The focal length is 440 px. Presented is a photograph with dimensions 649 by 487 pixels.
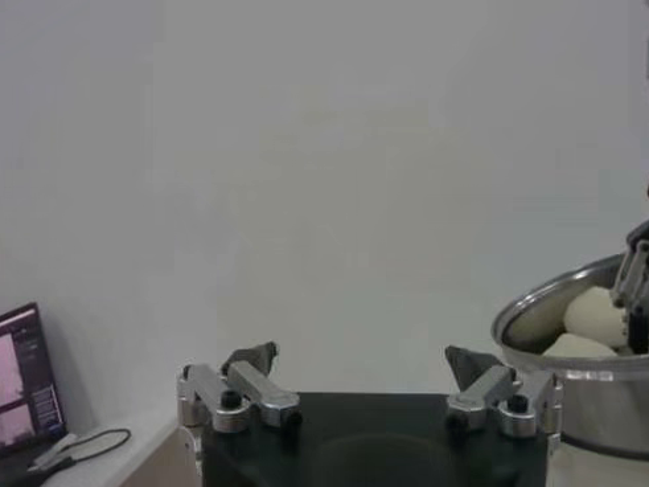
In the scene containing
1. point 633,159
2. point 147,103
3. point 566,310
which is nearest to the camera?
point 566,310

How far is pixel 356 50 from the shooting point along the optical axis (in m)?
0.737

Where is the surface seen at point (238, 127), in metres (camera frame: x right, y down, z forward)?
(-0.150, -0.202, 0.774)

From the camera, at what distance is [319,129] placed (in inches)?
29.56

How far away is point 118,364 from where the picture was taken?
0.818 meters

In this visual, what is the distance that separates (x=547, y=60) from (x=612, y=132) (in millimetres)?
155

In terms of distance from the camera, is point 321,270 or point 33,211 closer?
point 321,270

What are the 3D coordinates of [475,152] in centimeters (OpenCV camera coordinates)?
(24.8, -14.9, 70.8)

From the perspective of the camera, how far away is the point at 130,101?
2.640 ft

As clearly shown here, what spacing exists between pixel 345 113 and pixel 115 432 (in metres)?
0.642

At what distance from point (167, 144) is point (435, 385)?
0.630 metres

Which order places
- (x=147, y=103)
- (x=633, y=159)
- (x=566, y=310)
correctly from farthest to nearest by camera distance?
(x=147, y=103), (x=633, y=159), (x=566, y=310)

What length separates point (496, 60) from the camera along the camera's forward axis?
0.699 meters

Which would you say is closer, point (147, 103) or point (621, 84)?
point (621, 84)

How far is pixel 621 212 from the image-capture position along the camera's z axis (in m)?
0.671

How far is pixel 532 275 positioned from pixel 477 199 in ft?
0.503

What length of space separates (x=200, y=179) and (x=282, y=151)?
15.6 centimetres

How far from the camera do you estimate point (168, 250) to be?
800 millimetres

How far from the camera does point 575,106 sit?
67.9 centimetres

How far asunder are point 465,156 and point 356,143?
0.602 ft

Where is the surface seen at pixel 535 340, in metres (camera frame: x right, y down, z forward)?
(0.234, 0.107, 0.469)

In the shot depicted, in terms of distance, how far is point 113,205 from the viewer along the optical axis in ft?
2.676
